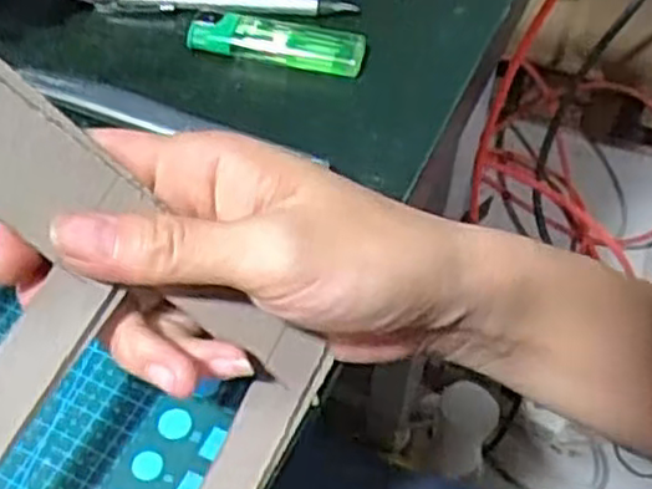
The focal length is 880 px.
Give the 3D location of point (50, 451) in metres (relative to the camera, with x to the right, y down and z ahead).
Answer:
(-0.086, 0.065, 0.273)

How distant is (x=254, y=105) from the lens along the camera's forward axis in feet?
1.229

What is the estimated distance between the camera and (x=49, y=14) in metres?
0.403

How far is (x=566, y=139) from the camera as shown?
1.381 m

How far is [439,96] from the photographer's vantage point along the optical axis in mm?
380

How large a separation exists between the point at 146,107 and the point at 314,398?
0.150 metres

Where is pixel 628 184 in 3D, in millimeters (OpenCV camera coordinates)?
(481, -95, 1407)

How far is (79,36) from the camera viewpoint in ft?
1.298

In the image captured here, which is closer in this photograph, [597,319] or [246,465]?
[246,465]

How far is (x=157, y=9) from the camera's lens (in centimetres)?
40.9

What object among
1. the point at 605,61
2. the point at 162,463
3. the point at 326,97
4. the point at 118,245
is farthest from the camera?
the point at 605,61

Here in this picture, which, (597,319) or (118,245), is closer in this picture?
(118,245)

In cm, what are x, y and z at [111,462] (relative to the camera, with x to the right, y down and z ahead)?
(-6.7, 6.8, 27.1)

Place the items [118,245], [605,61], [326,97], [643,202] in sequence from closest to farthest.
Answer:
[118,245], [326,97], [605,61], [643,202]

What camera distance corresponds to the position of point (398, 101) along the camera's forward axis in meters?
0.379

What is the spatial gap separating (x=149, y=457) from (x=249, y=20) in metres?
0.206

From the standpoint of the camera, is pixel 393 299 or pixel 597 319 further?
pixel 597 319

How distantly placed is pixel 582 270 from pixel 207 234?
129 mm

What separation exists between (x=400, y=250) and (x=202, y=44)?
185 mm

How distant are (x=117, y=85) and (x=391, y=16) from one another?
0.132m

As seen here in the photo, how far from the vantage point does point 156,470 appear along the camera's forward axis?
270 mm

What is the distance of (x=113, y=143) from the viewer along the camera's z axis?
25.2 centimetres

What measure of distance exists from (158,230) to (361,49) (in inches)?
7.35
